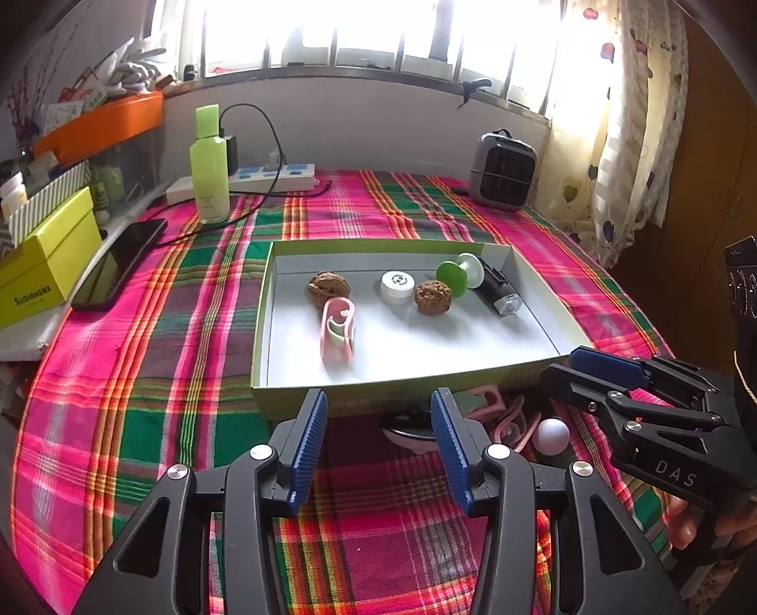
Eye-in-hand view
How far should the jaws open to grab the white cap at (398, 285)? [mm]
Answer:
~27 mm
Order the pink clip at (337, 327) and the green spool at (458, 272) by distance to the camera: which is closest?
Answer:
the pink clip
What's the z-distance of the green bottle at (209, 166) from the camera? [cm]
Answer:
~26.8 cm
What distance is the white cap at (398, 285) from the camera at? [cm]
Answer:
~22.9 cm
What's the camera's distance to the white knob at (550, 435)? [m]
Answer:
~0.148 m
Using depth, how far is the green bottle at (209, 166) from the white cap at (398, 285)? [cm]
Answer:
~27.0 cm
